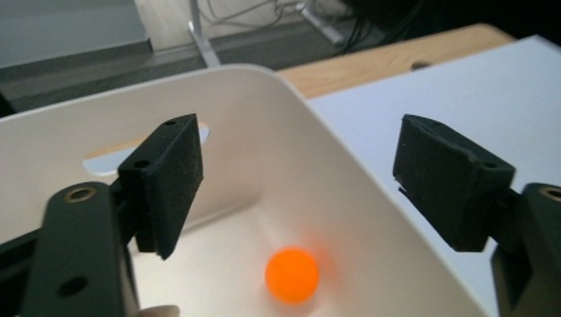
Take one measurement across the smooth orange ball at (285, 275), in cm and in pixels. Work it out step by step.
Real span ≈ 4.2 cm
Edges: (265, 275), (318, 275)
Span in pixels = 318 − 265 = 53 px
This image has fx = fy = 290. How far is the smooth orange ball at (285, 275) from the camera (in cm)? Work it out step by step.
Depth = focal length × real span ÷ span in pixels = 290 × 4.2 ÷ 53 = 23.0 cm
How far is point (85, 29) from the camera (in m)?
1.430
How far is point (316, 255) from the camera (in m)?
0.226
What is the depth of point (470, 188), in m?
0.077
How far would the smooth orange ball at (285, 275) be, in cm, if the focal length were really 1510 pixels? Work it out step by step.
Depth = focal length × real span ÷ span in pixels = 1510 × 4.2 ÷ 53 = 119.7 cm
